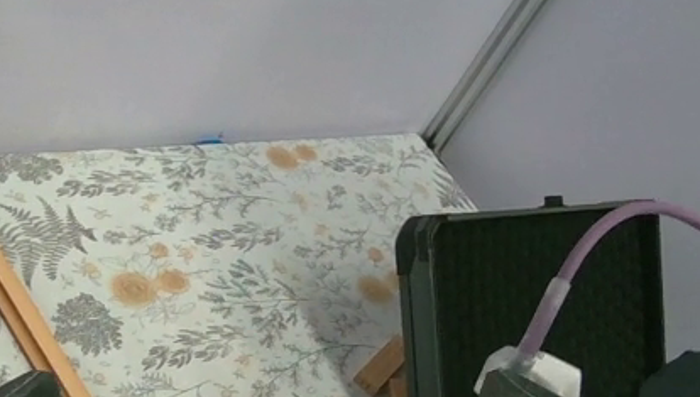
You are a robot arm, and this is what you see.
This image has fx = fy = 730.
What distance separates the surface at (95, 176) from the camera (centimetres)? Approx. 71.4 cm
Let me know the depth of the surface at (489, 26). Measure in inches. Approx. 38.6 in
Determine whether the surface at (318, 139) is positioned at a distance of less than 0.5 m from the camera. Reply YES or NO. NO
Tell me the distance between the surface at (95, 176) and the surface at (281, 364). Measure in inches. Approx. 10.5 in
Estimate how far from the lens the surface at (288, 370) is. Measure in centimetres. Approx. 64.6 cm
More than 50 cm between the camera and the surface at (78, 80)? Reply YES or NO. YES
